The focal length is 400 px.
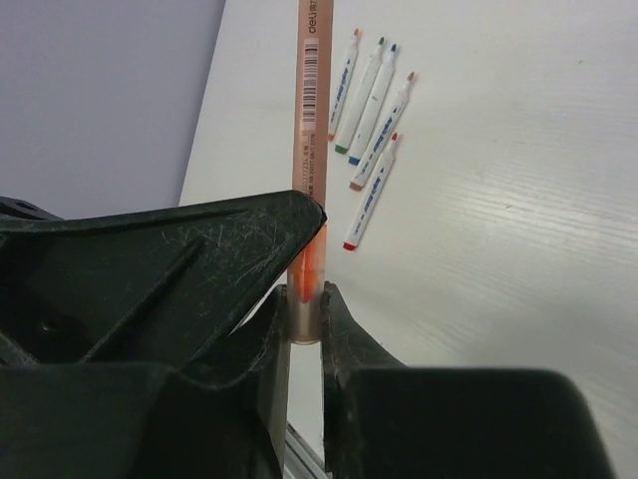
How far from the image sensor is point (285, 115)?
479mm

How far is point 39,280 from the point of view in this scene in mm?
116

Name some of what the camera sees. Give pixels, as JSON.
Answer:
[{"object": "clear pen cap", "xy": [305, 318]}]

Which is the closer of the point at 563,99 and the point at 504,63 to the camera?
the point at 563,99

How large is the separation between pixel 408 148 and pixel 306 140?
0.740ft

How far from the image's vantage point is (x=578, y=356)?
22.2 cm

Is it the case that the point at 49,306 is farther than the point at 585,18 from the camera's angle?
No

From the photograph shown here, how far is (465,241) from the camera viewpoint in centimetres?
28.4

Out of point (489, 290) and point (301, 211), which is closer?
point (301, 211)

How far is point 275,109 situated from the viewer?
49.6 centimetres

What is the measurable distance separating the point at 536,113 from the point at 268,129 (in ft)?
1.082

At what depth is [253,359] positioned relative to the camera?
0.263 feet

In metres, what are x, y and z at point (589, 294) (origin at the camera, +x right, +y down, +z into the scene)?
(0.153, 0.030, 0.222)

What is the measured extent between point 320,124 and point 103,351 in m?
0.093

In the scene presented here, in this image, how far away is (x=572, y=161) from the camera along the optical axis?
235 millimetres

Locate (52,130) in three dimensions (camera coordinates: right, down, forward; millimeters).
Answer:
(-394, -164, 572)

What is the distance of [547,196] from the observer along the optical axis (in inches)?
9.61

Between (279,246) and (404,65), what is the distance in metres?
0.289
